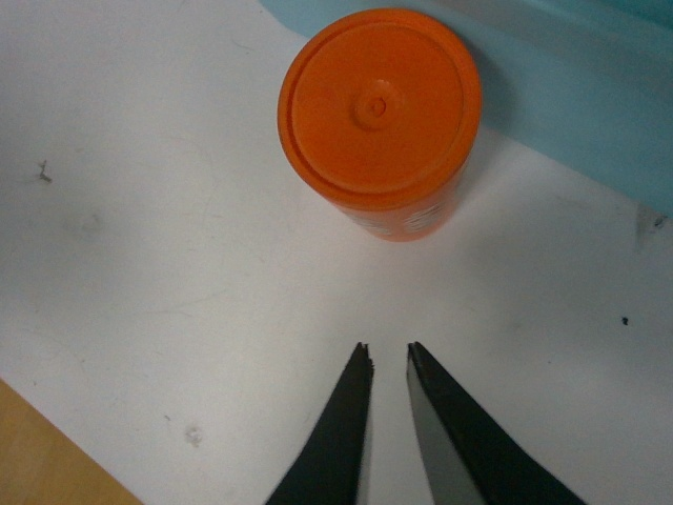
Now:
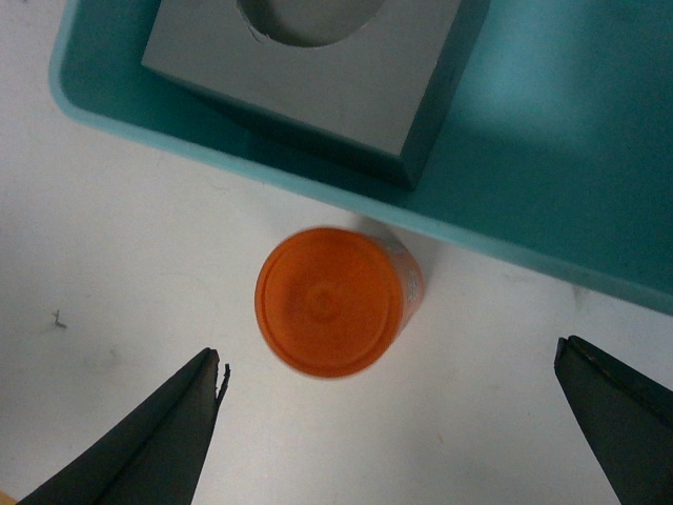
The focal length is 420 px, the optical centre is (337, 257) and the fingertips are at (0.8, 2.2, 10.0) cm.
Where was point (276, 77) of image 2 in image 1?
out of view
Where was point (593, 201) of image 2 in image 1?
out of view
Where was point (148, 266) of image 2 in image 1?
[149, 126]
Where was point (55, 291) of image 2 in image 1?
[45, 139]
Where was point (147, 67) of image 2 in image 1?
out of view
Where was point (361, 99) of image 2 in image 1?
out of view
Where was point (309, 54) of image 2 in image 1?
out of view
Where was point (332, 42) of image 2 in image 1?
out of view
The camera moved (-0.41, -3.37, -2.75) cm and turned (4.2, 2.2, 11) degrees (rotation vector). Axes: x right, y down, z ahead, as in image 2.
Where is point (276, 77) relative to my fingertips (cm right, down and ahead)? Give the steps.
Same point in image 1: out of view, so can't triangulate
Estimated depth ≈ 12.3 cm
Right of the camera = (x - centre x) * depth / focal length = (276 - 337) * 12.3 / 420 = -1.8 cm
Down from the camera = (y - centre y) * depth / focal length = (77 - 257) * 12.3 / 420 = -5.3 cm
From the fingertips = (right, down, depth) - fingertips = (-1.8, -5.3, 12.3) - (0.8, 2.2, 10.0) = (-2.6, -7.5, 2.3) cm
Between the fingers? no
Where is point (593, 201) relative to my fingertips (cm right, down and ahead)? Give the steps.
Same point in image 1: out of view, so can't triangulate
Estimated depth ≈ 18.0 cm
Right of the camera = (x - centre x) * depth / focal length = (593 - 337) * 18.0 / 420 = 11.0 cm
Down from the camera = (y - centre y) * depth / focal length = (201 - 257) * 18.0 / 420 = -2.4 cm
From the fingertips = (right, down, depth) - fingertips = (11.0, -2.4, 18.0) - (0.8, 2.2, 10.0) = (10.2, -4.6, 8.0) cm
Between the fingers? no
